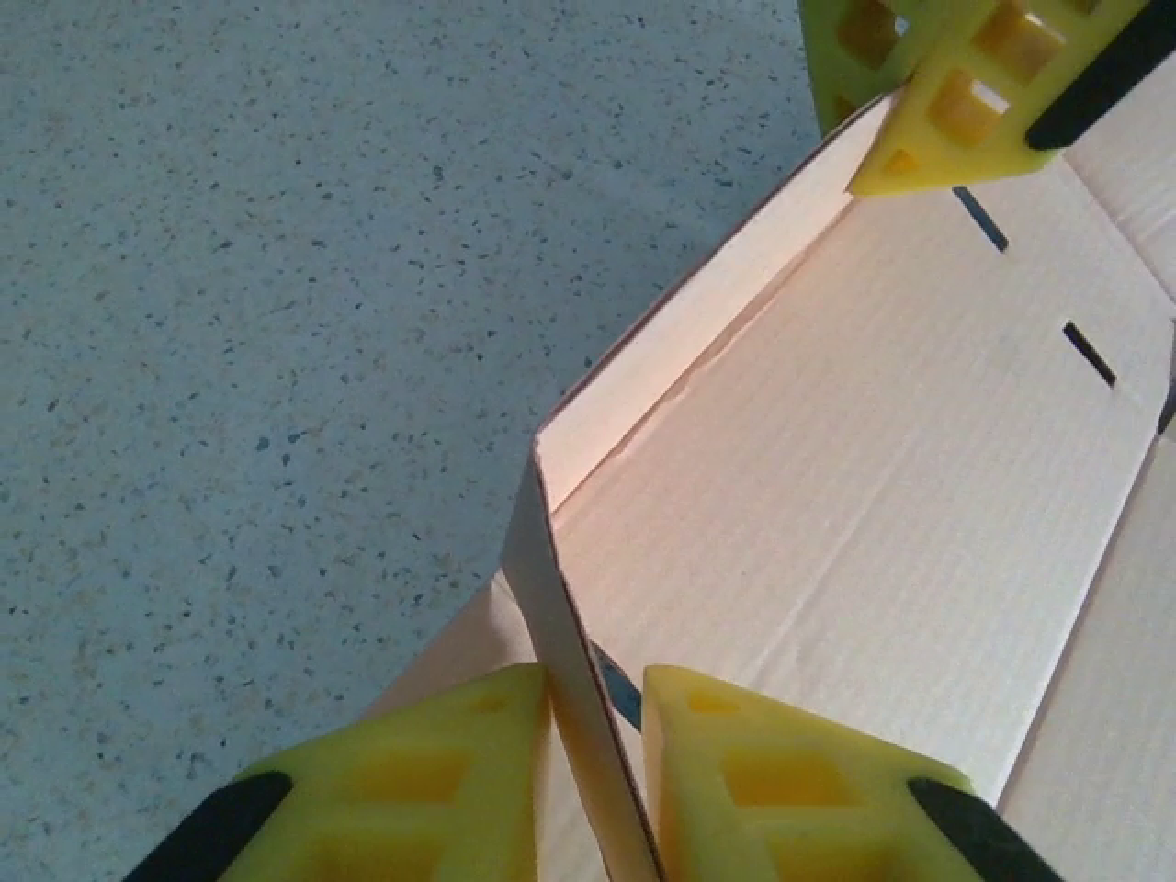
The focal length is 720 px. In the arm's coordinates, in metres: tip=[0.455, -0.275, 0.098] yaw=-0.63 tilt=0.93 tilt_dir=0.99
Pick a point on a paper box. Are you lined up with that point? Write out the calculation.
Paper box: pixel (864, 478)
Where the gripper would land if it went straight down: (597, 702)
Gap right in the picture ≈ 0.063 m
Gap up in the picture ≈ 0.062 m
Picture right, in the arm's axes = (cos(yaw), sin(yaw)) = (cos(-0.63), sin(-0.63)) = (0.808, -0.589)
Picture up, in the arm's axes = (-sin(yaw), cos(yaw)) = (0.589, 0.808)
Move = gap right × picture right + gap up × picture up = 0.063 × (0.808, -0.589) + 0.062 × (0.589, 0.808) = (0.087, 0.013) m
New position = tip + move = (0.455, -0.275) + (0.087, 0.013) = (0.542, -0.262) m
Distance to move = √(0.087² + 0.013²) = 0.088 m
Lined up (within 0.02 m)? 0.088 ≥ 0.02, so no
